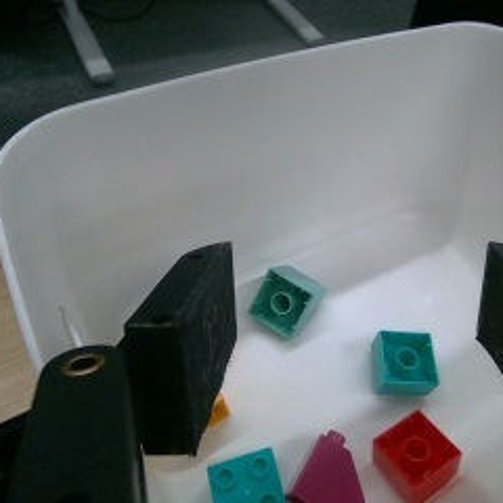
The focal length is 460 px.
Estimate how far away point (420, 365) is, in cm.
25.8
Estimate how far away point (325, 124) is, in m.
0.24
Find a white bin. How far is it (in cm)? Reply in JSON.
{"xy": [319, 156], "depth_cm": 25.7}
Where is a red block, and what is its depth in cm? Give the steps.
Location: (418, 455)
Endpoints: (389, 478), (443, 434)
Size in the image = √((443 − 389)² + (478 − 434)²) = 70 px
Real size ≈ 3.4 cm
Distance = focal length × real size / size in the image = 460 × 3.4 / 70 = 22.3 cm
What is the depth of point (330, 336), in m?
0.28
